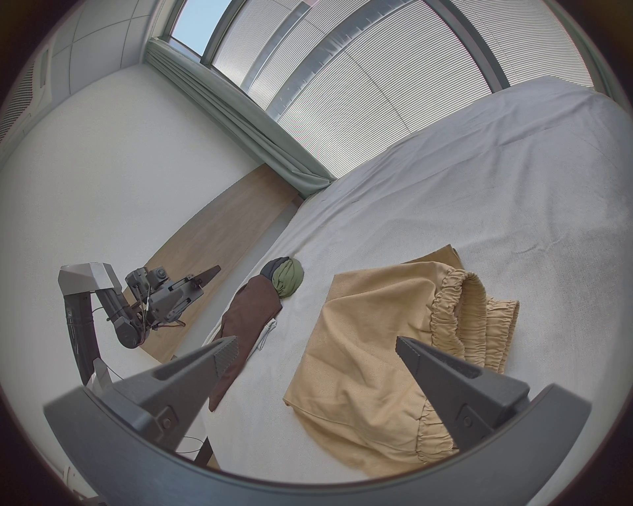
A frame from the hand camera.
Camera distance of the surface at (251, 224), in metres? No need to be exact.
1.09 metres
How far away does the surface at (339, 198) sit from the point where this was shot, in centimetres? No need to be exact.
76 centimetres
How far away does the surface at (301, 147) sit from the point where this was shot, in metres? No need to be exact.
1.10 metres
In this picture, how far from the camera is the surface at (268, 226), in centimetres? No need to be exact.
117 centimetres
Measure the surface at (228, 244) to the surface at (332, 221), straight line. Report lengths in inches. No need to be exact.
27 inches
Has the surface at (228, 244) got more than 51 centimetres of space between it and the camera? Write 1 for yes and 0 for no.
1
